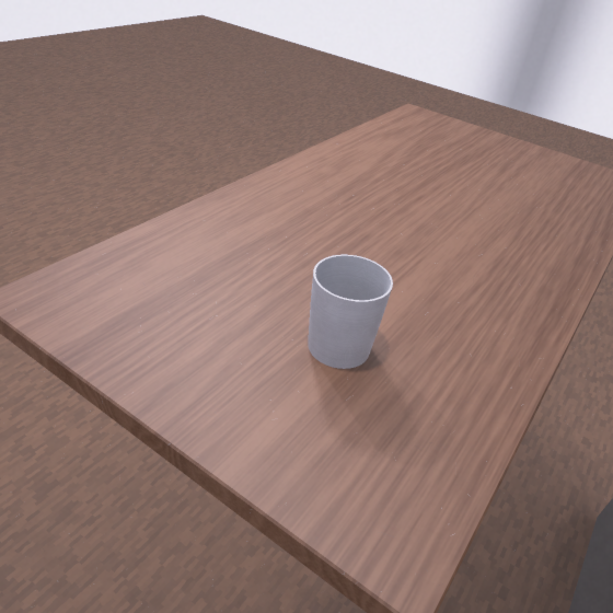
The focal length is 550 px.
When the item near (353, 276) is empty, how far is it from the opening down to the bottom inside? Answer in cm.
9.4 centimetres
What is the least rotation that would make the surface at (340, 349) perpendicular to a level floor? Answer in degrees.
4°
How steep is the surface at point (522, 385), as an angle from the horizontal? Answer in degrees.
0°
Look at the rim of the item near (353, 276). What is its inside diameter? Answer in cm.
7.7 centimetres
